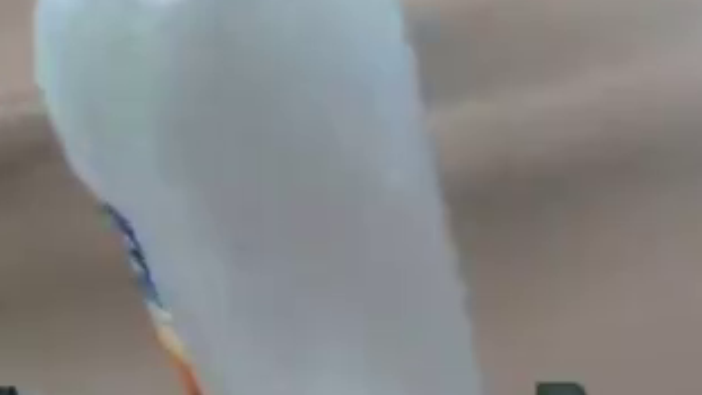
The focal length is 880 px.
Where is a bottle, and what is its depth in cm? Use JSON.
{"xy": [229, 77], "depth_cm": 17.5}
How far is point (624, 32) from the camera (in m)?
0.624
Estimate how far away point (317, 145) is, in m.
0.185
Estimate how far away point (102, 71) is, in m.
0.176
